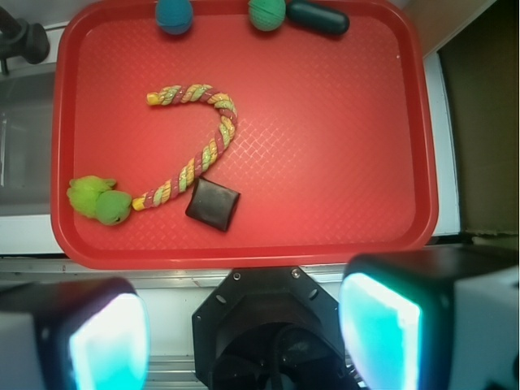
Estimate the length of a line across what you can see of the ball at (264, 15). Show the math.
Physical span ≈ 3.8 cm
Endpoints: (249, 15), (285, 15)
Span in pixels = 285 - 249 = 36 px
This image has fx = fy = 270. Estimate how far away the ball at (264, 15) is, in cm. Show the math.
Distance from the camera = focal length × physical span / span in pixels = 270 × 3.8 / 36 = 28.5 cm
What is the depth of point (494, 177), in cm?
25.7
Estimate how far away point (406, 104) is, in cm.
29.8
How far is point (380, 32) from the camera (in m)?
0.302
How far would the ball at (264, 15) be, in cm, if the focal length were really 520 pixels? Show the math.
Distance from the camera = focal length × physical span / span in pixels = 520 × 3.8 / 36 = 54.9 cm
